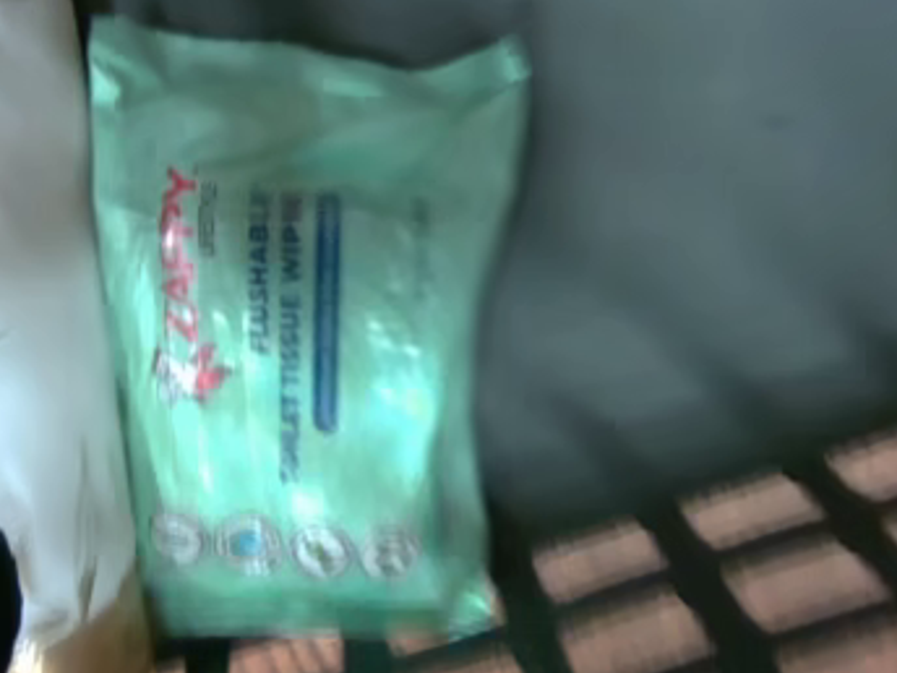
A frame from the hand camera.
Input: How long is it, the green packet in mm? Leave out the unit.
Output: 125
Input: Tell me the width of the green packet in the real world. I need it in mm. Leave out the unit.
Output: 71
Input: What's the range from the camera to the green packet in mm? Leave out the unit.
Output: 165
